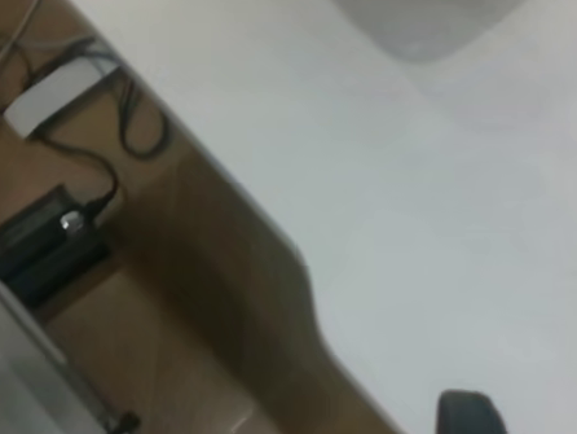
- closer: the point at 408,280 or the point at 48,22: the point at 408,280
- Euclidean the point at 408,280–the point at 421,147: 3 in
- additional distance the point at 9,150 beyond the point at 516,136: 38 in
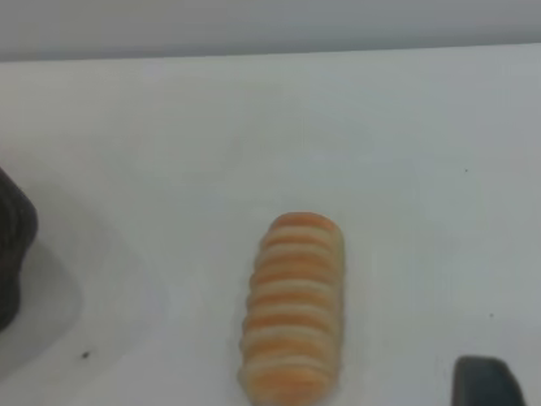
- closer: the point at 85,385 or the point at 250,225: the point at 85,385
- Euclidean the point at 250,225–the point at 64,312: 6 in
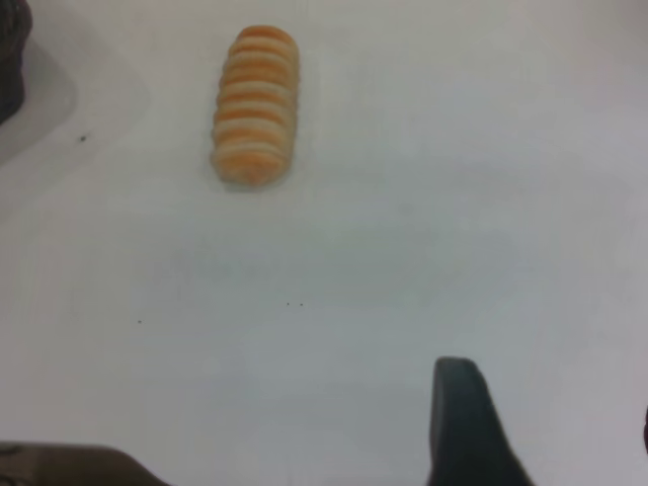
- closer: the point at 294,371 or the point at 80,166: the point at 294,371
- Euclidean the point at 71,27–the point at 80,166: 6 in
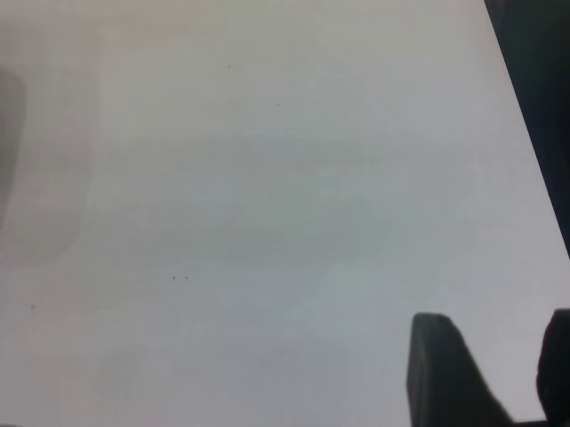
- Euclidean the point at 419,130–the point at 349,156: 3 in
